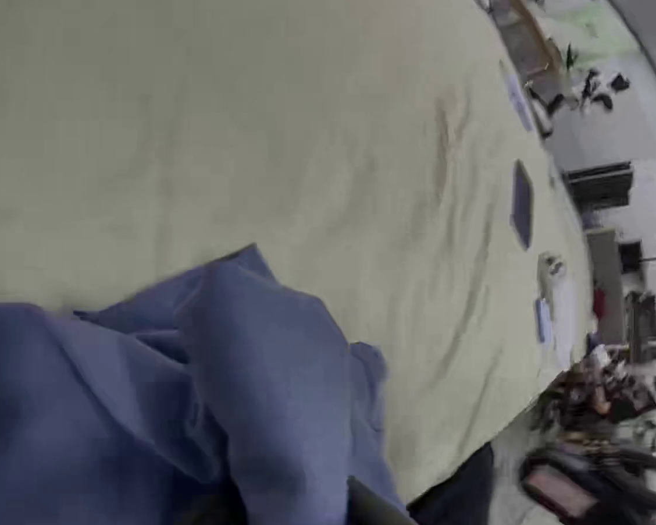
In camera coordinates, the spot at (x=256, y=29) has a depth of 20.2 cm.
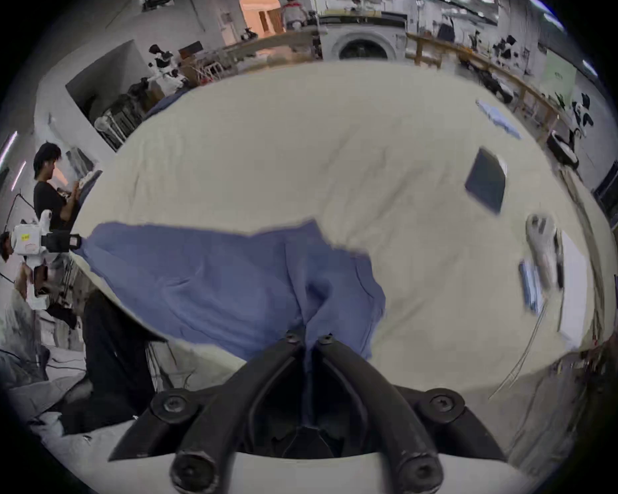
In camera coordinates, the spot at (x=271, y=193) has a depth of 28.0 cm.
